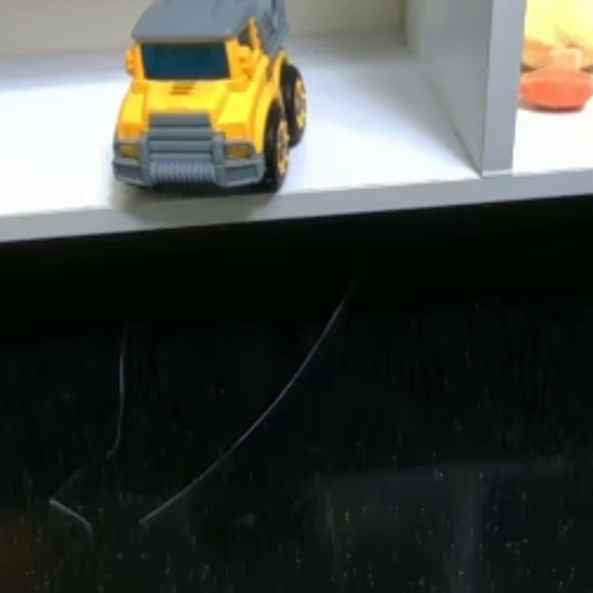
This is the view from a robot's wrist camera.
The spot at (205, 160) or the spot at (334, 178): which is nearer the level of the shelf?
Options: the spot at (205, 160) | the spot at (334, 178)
the spot at (334, 178)
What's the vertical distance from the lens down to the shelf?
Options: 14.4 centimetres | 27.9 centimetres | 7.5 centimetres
14.4 centimetres
